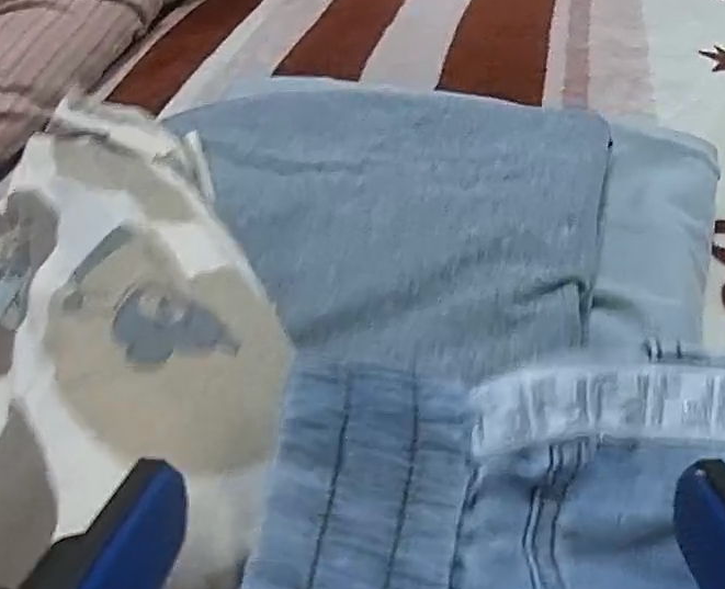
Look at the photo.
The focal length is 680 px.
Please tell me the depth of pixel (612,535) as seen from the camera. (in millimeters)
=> approx. 163 millimeters
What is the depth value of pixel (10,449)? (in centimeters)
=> approx. 18.0 centimeters
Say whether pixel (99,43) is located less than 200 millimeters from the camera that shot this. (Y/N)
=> N
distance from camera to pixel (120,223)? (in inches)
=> approx. 9.7 inches
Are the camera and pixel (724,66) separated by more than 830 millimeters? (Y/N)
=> N
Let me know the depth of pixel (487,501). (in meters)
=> approx. 0.168 meters
